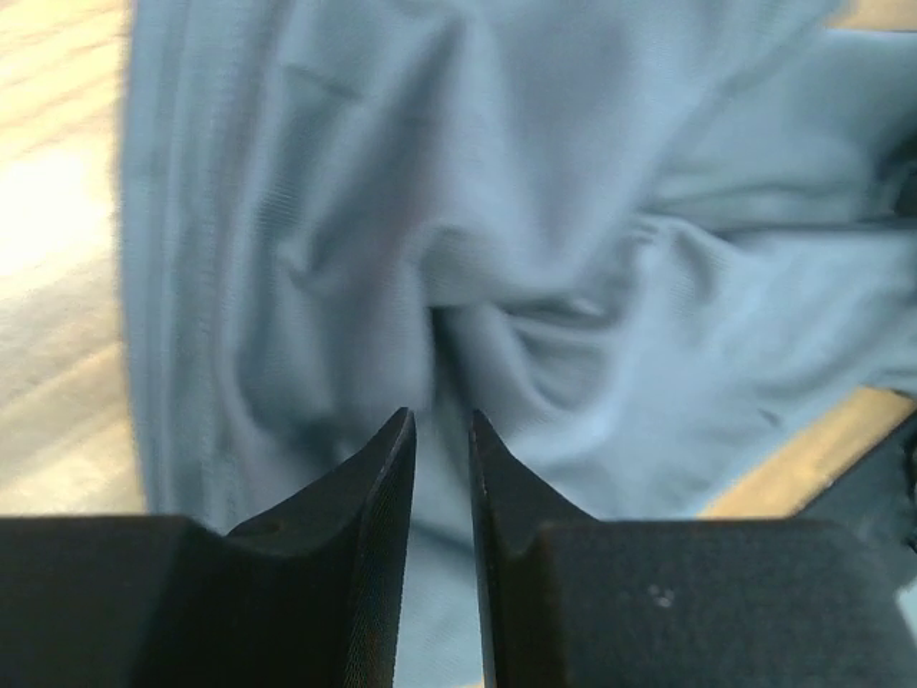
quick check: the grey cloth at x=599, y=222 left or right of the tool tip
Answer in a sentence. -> To bring the tool in line with the grey cloth at x=599, y=222, nudge it right.
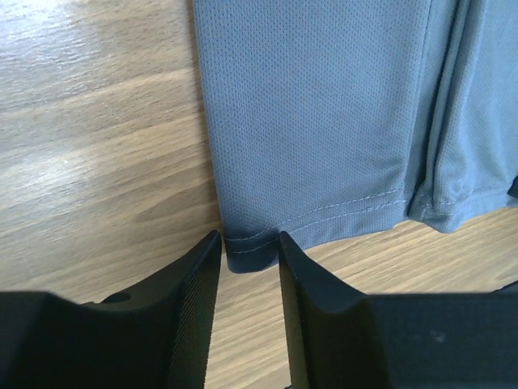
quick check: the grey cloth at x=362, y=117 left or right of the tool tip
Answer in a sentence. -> To bring the tool in line with the grey cloth at x=362, y=117, nudge it right.
